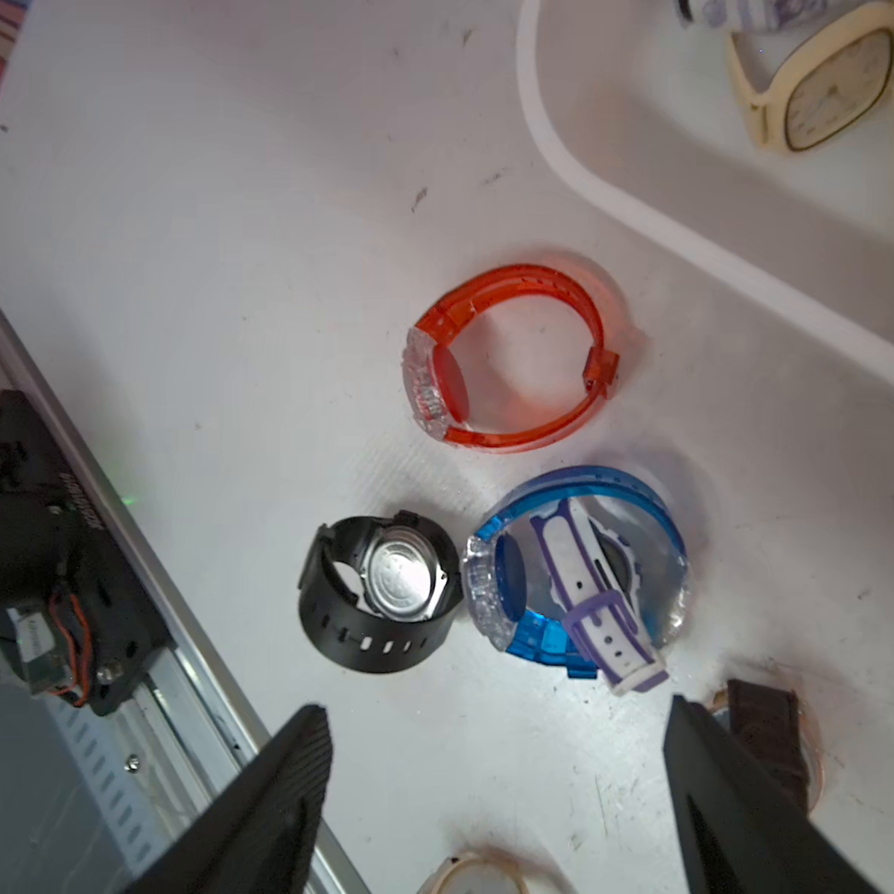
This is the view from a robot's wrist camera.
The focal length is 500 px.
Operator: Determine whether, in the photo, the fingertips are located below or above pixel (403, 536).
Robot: below
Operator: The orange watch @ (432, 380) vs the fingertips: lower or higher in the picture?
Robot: higher
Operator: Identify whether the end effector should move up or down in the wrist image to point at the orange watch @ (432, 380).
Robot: up
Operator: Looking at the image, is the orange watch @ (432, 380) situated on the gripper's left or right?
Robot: left
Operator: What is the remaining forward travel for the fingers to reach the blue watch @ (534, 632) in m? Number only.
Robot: 0.066
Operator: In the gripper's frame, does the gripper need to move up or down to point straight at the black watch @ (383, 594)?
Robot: down
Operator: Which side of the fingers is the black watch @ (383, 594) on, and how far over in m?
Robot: 0.050 to the left
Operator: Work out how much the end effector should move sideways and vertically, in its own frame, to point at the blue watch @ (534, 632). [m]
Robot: 0.008 to the right / 0.044 down
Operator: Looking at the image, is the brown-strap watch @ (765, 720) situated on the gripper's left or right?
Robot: right
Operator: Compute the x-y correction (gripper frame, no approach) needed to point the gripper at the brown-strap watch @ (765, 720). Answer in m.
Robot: 0.076 to the right / 0.048 down
